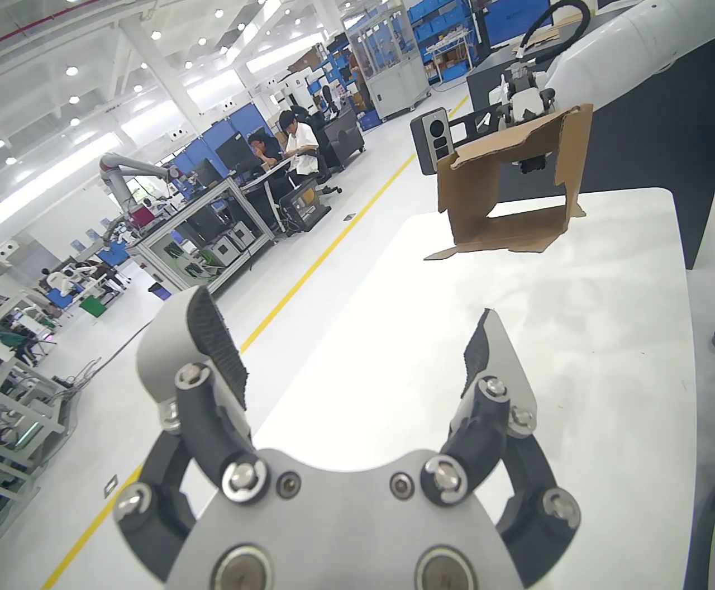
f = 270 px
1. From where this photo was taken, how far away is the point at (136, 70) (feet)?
~16.3 ft.
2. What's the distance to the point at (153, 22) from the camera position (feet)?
~13.7 ft.
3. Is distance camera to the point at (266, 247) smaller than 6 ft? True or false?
False.
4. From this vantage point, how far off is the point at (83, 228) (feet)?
~17.4 ft.
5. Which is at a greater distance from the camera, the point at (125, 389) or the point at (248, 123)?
The point at (248, 123).
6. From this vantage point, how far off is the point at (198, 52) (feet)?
~17.5 ft.
